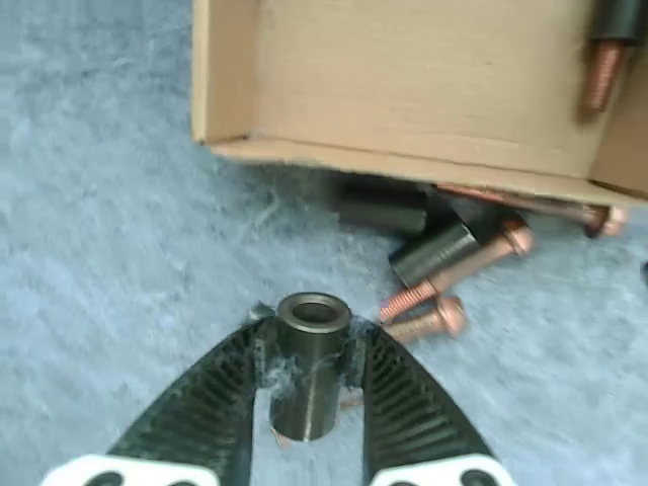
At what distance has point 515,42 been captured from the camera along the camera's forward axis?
0.170m

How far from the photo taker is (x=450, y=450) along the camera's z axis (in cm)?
8.1

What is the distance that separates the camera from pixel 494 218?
0.192 metres

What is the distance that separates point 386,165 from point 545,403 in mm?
144

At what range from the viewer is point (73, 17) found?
0.183 m

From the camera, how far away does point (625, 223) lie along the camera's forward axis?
18.8 cm

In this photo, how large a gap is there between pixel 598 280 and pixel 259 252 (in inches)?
5.82

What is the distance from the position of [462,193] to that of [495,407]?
0.349 ft

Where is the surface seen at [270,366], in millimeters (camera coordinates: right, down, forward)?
(-15, 29, 107)

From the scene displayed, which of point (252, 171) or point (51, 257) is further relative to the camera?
point (51, 257)

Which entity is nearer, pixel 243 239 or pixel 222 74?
pixel 222 74

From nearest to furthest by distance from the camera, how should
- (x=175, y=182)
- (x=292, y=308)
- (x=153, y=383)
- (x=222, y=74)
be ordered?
(x=292, y=308) → (x=222, y=74) → (x=175, y=182) → (x=153, y=383)

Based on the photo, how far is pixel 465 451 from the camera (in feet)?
0.262

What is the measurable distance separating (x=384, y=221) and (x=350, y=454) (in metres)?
0.128

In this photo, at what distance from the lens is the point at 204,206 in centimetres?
20.2

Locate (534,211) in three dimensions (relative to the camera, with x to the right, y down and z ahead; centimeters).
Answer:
(8.2, -1.3, 19.0)

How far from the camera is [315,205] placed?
0.197m

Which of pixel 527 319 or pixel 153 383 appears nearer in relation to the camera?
pixel 527 319

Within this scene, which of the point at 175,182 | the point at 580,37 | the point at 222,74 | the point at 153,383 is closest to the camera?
the point at 222,74

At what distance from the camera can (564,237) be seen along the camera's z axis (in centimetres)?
19.2

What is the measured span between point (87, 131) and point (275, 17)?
0.095 metres

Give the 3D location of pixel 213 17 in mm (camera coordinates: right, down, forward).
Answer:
(-36, -66, 133)

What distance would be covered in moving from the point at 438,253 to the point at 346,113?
6.7 centimetres
